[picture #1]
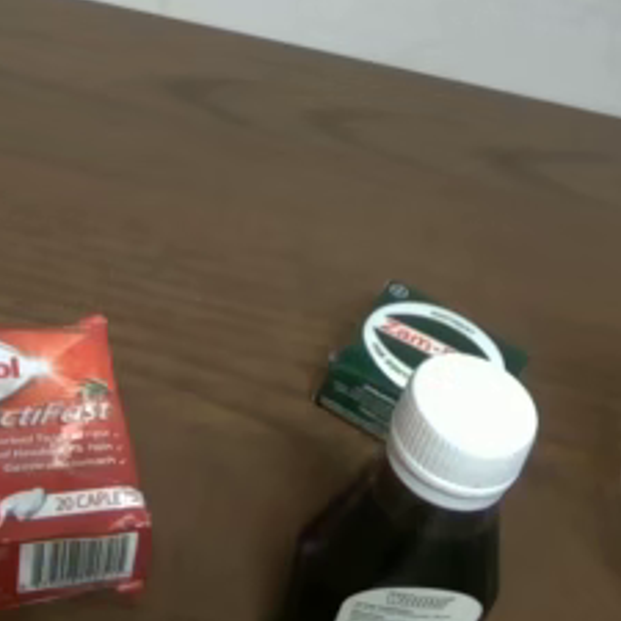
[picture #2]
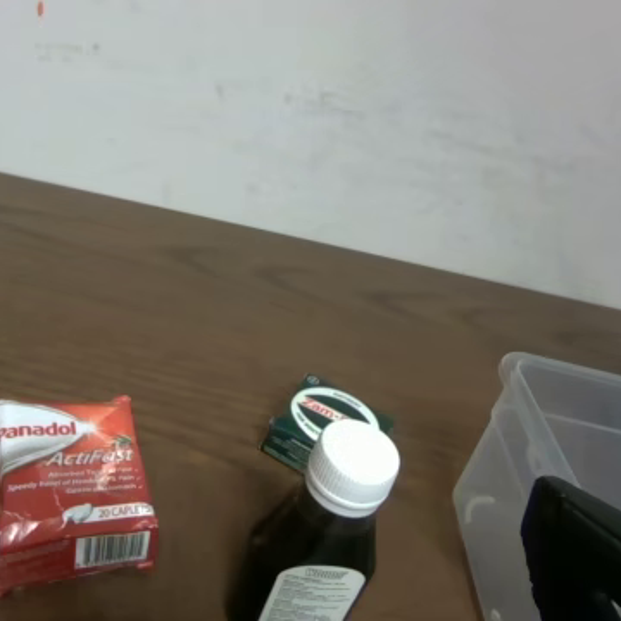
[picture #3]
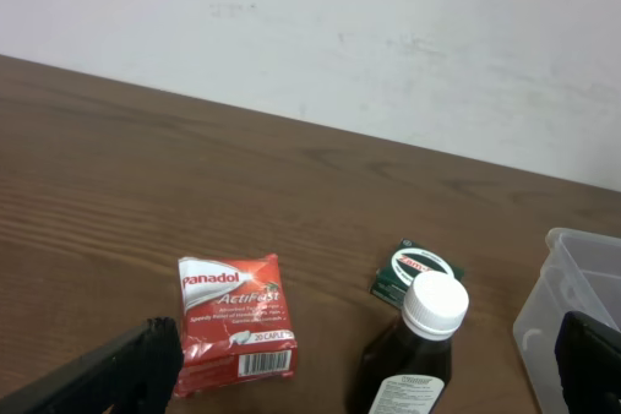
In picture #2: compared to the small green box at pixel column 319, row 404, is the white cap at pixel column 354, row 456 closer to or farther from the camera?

closer

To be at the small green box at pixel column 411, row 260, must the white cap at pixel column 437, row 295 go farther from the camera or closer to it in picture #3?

farther

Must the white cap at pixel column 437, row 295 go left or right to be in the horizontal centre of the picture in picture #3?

left

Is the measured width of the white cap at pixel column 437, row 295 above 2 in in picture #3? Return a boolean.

false

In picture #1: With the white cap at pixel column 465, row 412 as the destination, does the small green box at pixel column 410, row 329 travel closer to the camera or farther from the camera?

closer

